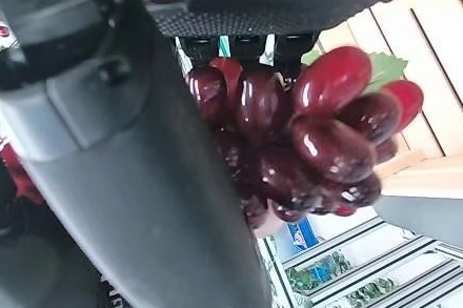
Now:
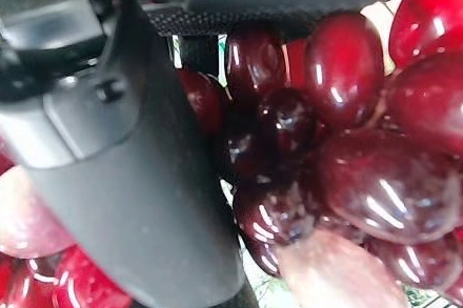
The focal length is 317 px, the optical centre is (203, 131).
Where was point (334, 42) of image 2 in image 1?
moved
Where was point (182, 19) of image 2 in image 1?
on the gripper
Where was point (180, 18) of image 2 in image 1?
on the gripper
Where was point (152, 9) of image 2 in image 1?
on the gripper
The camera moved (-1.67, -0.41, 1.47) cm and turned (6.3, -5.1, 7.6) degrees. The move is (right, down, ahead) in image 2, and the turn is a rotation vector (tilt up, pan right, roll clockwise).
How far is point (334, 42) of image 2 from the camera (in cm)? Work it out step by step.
In image 1: it moved, so can't triangulate
Depth ≈ 8.0 cm
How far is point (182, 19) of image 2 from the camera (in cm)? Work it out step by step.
In image 1: it moves with the camera, so can't triangulate
Depth ≈ 7.8 cm
